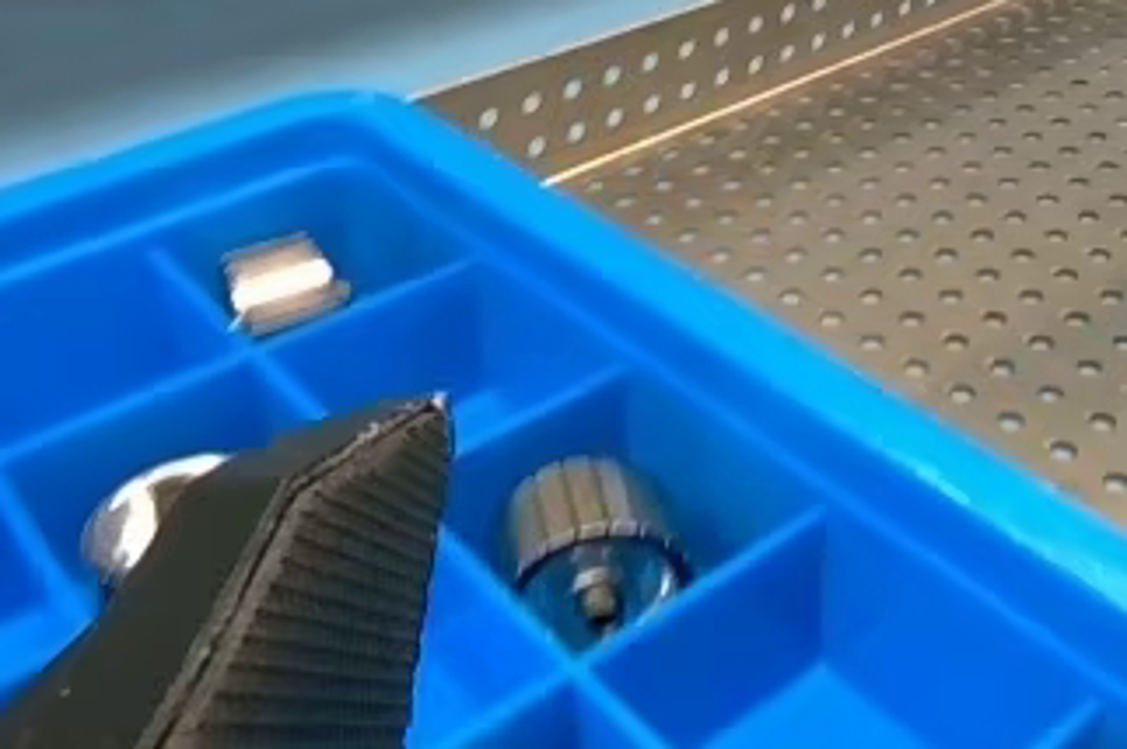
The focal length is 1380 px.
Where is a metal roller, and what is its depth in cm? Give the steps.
Location: (596, 547)
Endpoints: (520, 584), (655, 503)
Size in pixels = √((655 − 520)² + (584 − 503)²) = 157 px
Actual size ≈ 2.6 cm
Distance = focal length × actual size / size in pixels = 1380 × 2.6 / 157 = 22.9 cm
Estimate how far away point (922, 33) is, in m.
0.51
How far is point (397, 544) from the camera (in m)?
0.09
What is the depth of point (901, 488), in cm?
21.3
